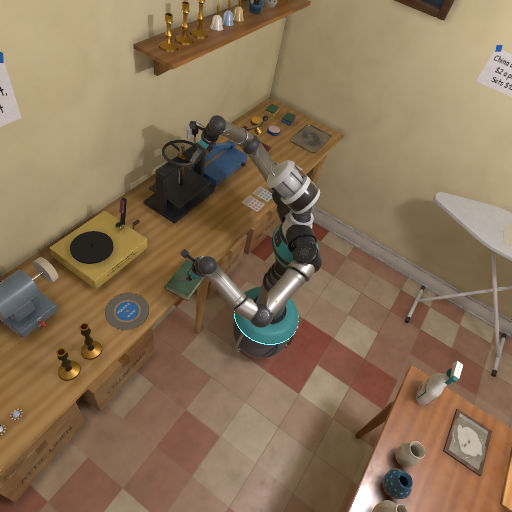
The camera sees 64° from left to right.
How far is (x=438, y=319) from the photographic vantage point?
2896 mm

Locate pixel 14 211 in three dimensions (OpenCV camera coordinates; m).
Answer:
(-0.900, -0.166, 1.524)

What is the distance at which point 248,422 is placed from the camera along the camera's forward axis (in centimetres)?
223.0

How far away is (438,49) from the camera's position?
6.940 ft

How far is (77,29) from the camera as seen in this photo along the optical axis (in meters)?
1.34

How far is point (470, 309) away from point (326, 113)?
5.695ft

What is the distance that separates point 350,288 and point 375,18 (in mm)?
1679

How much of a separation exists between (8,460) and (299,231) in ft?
4.05

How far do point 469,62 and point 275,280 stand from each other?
148.2 centimetres

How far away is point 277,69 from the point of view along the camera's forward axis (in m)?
2.69

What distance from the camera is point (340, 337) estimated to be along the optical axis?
104.95 inches

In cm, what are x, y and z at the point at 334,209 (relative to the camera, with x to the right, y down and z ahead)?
(60.1, -35.6, 313.0)

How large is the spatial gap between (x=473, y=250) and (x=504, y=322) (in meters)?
0.62

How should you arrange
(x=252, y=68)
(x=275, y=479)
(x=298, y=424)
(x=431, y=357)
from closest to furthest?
(x=275, y=479) < (x=298, y=424) < (x=252, y=68) < (x=431, y=357)

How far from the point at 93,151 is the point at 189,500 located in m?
1.66

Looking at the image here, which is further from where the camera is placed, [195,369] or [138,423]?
[195,369]

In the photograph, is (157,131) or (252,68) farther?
(252,68)

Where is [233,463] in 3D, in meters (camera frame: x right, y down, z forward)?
(-0.115, 1.060, 2.090)

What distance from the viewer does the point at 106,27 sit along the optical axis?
1432 millimetres

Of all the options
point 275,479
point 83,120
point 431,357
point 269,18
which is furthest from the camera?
point 431,357

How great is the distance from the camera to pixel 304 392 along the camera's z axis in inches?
94.12

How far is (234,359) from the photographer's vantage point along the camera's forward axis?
2444mm

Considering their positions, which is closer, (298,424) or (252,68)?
(298,424)
